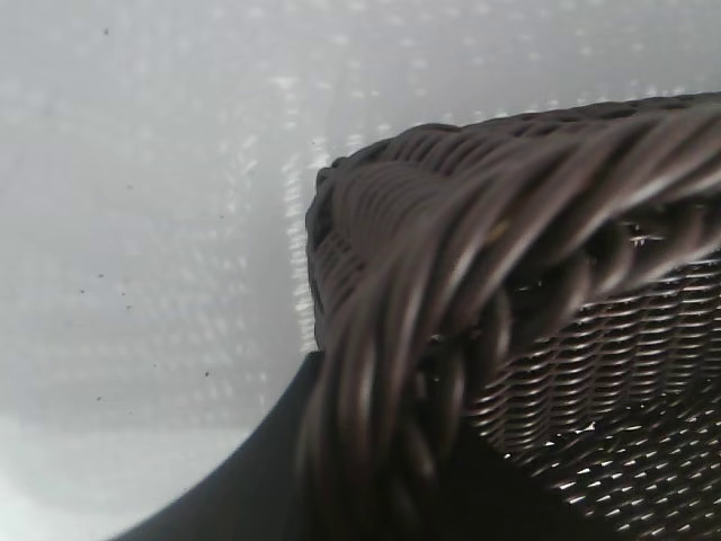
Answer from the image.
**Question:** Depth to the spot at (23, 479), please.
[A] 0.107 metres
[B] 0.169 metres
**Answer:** [B] 0.169 metres

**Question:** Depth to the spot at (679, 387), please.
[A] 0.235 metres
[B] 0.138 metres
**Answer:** [A] 0.235 metres

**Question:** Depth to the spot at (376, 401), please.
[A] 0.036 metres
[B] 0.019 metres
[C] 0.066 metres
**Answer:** [C] 0.066 metres

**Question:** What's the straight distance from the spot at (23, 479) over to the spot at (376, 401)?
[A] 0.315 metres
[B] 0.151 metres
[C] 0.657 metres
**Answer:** [B] 0.151 metres

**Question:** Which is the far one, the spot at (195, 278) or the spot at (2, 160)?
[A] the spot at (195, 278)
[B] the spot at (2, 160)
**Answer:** [A] the spot at (195, 278)

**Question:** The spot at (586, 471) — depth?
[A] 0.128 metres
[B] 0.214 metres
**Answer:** [B] 0.214 metres

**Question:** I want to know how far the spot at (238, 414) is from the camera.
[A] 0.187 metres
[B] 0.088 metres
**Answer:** [A] 0.187 metres

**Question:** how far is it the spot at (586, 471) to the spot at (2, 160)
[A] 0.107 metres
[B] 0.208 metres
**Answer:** [B] 0.208 metres

